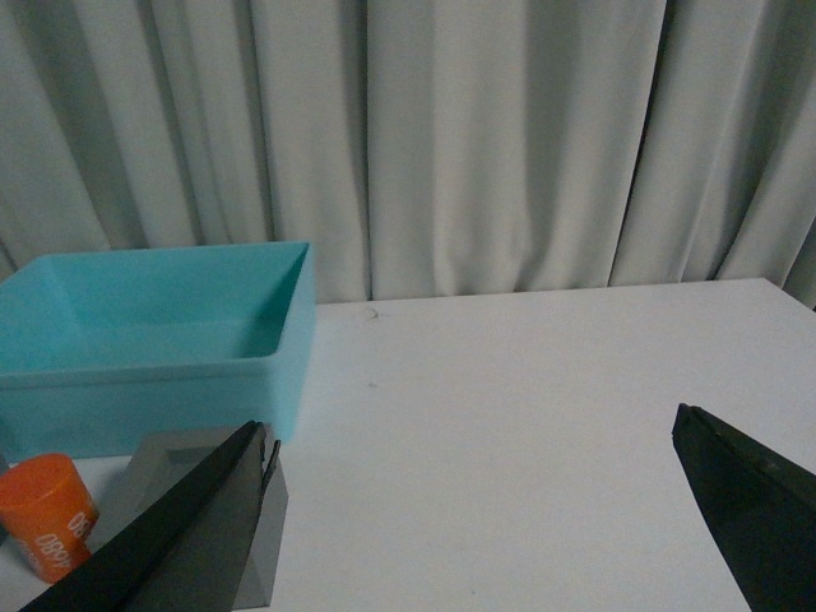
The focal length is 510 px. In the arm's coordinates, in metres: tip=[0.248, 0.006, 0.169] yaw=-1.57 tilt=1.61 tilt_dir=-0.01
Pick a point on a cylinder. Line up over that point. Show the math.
Cylinder: at (50, 517)
Where the gripper would land: below the image
Gap right in the image ≈ -0.244 m
Gap up in the image ≈ 0.146 m
Image right, in the arm's axes = (cos(yaw), sin(yaw)) = (cos(-1.57), sin(-1.57)) = (0.001, -1.000)
Image up, in the arm's axes = (-sin(yaw), cos(yaw)) = (1.000, 0.001)
Move = gap right · image right + gap up · image up = -0.244 · (0.001, -1.000) + 0.146 · (1.000, 0.001) = (0.146, 0.244) m
Target = tip + move = (0.248, 0.006) + (0.146, 0.244) = (0.394, 0.250) m
Length of the move = √(0.146² + 0.244²) = 0.284 m
Lined up to begin with (within 0.02 m)? 0.284 ≥ 0.02, so no
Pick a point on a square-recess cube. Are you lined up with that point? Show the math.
Square-recess cube: at (264, 551)
Where the gripper would land: below the image
Gap right in the image ≈ -0.111 m
Gap up in the image ≈ 0.146 m
Image right, in the arm's axes = (cos(yaw), sin(yaw)) = (cos(-1.57), sin(-1.57)) = (0.001, -1.000)
Image up, in the arm's axes = (-sin(yaw), cos(yaw)) = (1.000, 0.001)
Move = gap right · image right + gap up · image up = -0.111 · (0.001, -1.000) + 0.146 · (1.000, 0.001) = (0.146, 0.111) m
Target = tip + move = (0.248, 0.006) + (0.146, 0.111) = (0.394, 0.117) m
Length of the move = √(0.146² + 0.111²) = 0.183 m
Lined up (within 0.02 m)? 0.183 ≥ 0.02, so no
